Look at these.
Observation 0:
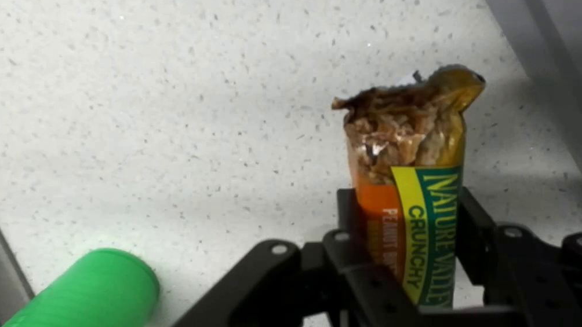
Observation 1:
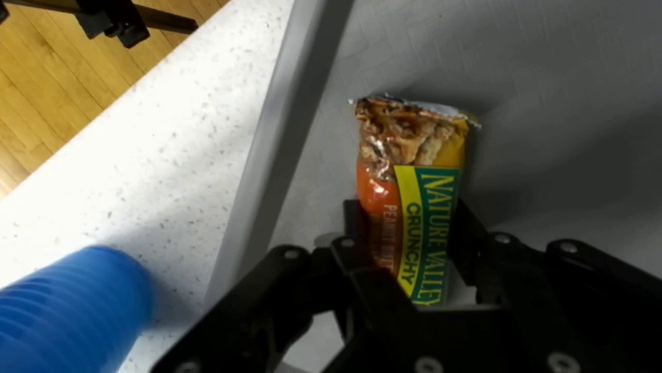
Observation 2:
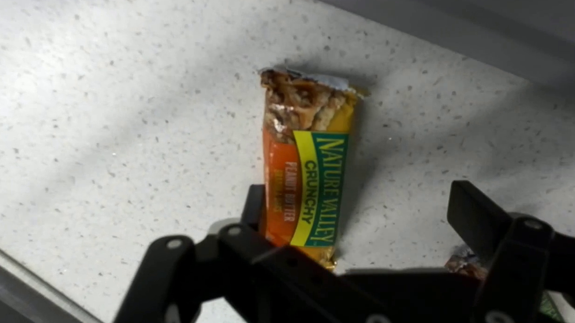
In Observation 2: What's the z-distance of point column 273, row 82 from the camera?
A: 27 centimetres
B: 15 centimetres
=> B
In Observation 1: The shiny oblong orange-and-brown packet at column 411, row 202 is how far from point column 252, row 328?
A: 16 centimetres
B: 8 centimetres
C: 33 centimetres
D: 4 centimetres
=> B
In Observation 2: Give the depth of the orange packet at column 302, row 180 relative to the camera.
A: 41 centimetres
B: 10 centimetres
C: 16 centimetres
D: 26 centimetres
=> C
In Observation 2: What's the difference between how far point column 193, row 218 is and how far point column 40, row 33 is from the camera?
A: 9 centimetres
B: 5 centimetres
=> B
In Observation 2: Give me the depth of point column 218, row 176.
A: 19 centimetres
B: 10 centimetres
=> A
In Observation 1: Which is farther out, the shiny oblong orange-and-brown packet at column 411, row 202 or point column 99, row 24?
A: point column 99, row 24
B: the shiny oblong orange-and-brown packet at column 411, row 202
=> A
